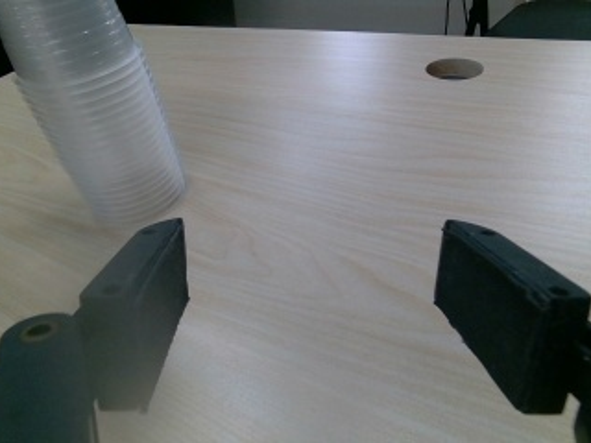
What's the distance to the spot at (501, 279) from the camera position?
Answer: 8.0cm
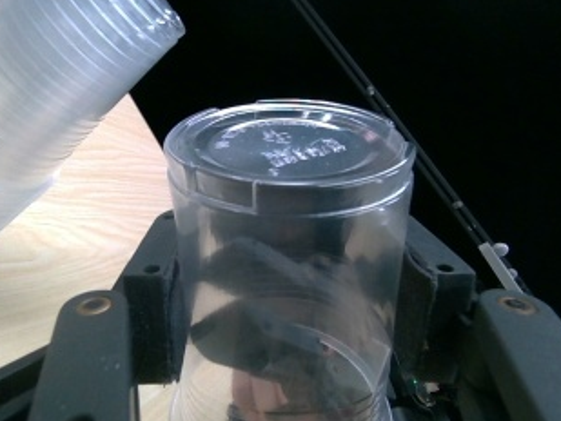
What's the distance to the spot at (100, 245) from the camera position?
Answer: 33.0cm
